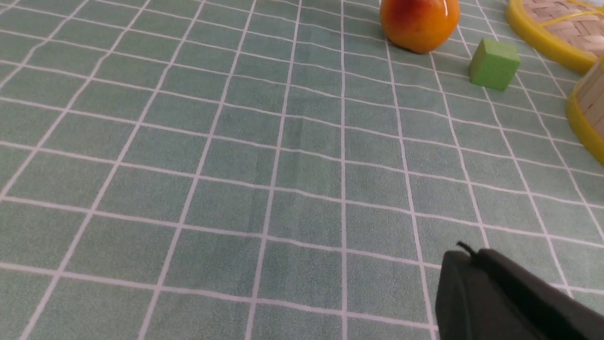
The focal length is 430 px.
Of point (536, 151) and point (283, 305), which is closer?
point (283, 305)

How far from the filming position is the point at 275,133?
0.313 metres

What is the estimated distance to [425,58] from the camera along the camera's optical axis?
1.450ft

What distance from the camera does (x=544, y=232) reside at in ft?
0.978

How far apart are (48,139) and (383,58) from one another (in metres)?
0.301

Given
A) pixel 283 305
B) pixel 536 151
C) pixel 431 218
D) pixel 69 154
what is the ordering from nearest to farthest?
1. pixel 283 305
2. pixel 69 154
3. pixel 431 218
4. pixel 536 151

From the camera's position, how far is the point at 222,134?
0.300 metres

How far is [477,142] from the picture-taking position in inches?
14.07

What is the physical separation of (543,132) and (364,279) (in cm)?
25.6

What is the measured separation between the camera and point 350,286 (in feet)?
0.774

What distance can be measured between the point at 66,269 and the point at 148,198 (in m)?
0.057

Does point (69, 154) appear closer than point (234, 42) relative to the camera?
Yes

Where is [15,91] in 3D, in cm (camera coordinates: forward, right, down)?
(28.7, -19.4, -5.6)

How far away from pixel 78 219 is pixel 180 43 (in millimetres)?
197

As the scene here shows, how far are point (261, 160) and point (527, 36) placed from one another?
16.20 inches

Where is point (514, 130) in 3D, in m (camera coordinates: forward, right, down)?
(0.382, 0.187, -0.041)

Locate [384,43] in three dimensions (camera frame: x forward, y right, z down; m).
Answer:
(0.447, 0.083, -0.138)

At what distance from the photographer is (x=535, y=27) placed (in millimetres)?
518

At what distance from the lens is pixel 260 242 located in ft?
0.800

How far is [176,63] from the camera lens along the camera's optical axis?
13.67 inches

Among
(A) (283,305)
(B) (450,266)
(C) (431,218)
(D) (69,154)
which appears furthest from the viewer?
(C) (431,218)

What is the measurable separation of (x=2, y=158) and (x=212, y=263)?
0.456 feet

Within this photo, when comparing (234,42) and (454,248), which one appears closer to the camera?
(454,248)
